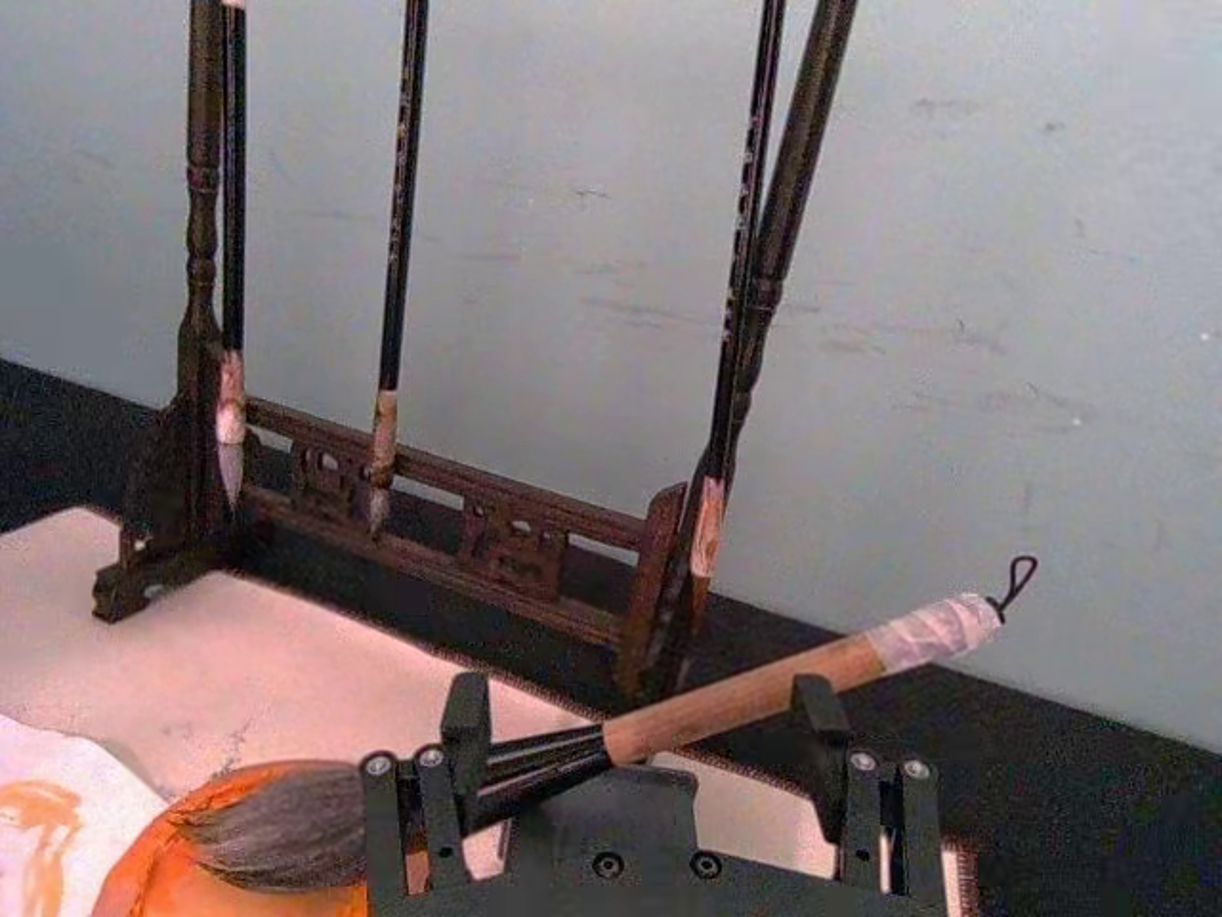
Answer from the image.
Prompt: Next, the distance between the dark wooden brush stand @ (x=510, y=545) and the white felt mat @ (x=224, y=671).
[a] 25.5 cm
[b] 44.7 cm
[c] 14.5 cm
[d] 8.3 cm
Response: c

